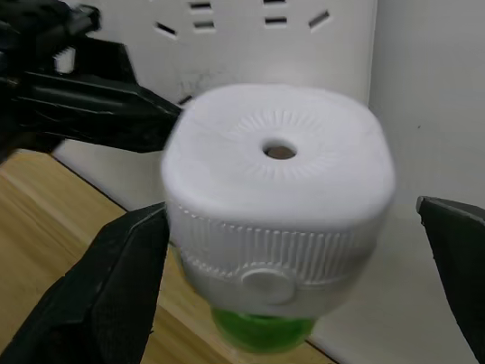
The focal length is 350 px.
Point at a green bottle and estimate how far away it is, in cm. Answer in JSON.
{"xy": [263, 329], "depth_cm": 10.2}
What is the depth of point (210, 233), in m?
0.077
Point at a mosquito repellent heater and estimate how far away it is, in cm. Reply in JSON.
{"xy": [280, 189], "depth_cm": 7.6}
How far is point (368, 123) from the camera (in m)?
0.094
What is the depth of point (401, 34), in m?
0.128
